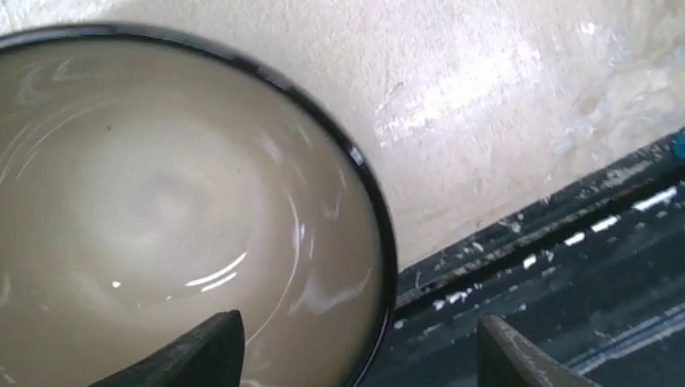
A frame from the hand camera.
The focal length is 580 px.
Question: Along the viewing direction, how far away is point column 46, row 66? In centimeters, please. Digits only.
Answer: 12.2

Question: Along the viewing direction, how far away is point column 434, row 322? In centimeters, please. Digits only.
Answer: 23.1

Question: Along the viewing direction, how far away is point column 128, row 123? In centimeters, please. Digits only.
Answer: 18.9

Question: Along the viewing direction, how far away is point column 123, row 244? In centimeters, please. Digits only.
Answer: 20.4

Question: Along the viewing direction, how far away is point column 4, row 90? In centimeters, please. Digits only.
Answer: 12.5

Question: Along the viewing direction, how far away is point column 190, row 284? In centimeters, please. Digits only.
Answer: 21.3

